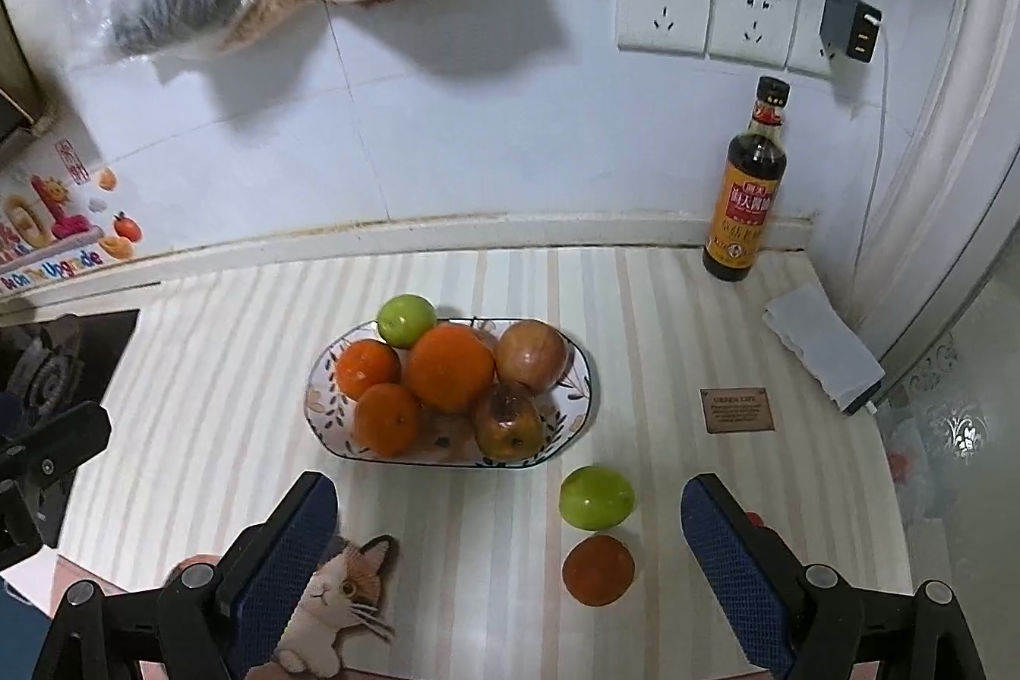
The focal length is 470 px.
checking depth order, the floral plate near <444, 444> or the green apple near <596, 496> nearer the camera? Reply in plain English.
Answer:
Of the floral plate near <444, 444> and the green apple near <596, 496>, the one in front from the camera's view is the green apple.
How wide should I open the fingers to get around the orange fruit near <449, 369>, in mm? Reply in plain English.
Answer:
In reality, the orange fruit near <449, 369> is 71 millimetres wide.
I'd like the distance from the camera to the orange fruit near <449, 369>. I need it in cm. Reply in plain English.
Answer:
The z-distance from the camera to the orange fruit near <449, 369> is 38.8 centimetres.
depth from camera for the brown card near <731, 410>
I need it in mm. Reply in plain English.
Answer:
The range from the camera to the brown card near <731, 410> is 420 millimetres.
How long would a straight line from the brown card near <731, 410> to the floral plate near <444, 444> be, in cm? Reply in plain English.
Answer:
A string stretched from the brown card near <731, 410> to the floral plate near <444, 444> would measure 27.7 centimetres.
